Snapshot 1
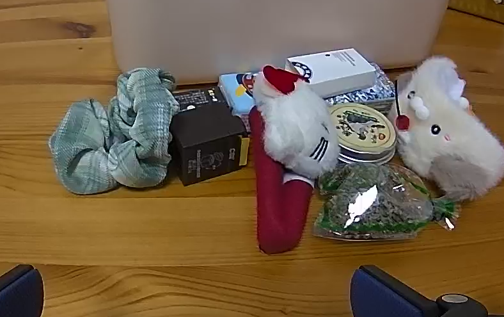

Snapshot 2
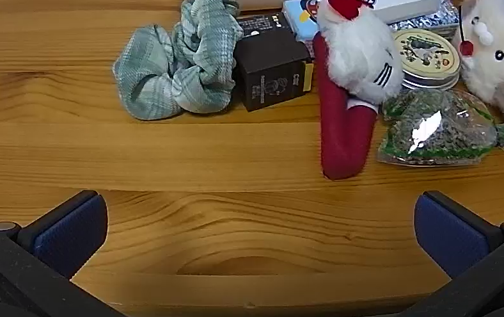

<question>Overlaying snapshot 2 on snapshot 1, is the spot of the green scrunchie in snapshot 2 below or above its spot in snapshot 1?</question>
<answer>above</answer>
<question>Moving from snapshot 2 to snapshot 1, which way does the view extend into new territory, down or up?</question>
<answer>up</answer>
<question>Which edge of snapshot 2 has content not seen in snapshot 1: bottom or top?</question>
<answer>bottom</answer>
